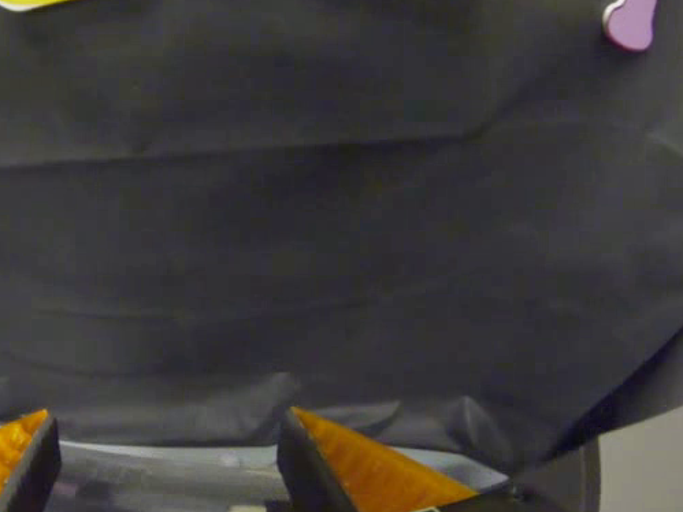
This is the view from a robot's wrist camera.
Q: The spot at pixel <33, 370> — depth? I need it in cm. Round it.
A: 59 centimeters
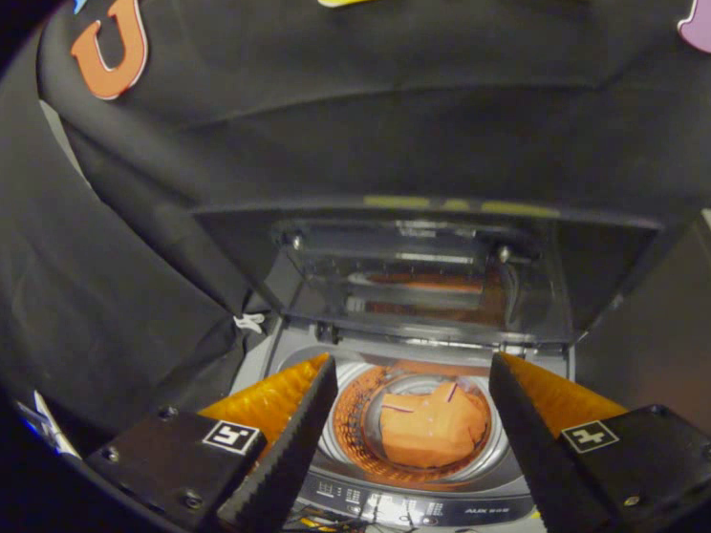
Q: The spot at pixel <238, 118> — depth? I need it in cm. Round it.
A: 49 centimeters
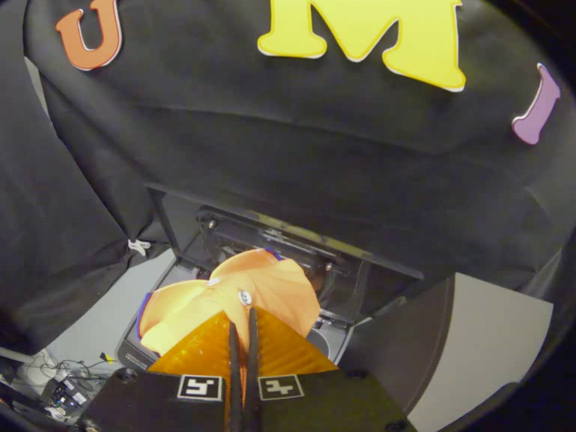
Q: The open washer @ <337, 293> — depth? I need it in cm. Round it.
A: 31 centimeters
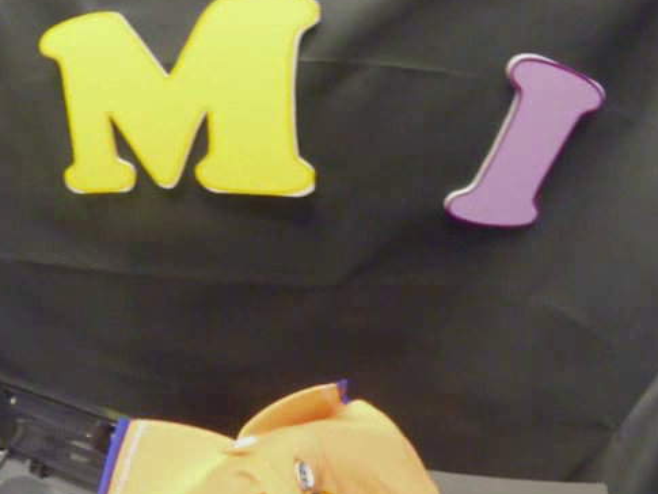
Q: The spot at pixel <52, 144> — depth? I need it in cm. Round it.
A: 54 centimeters
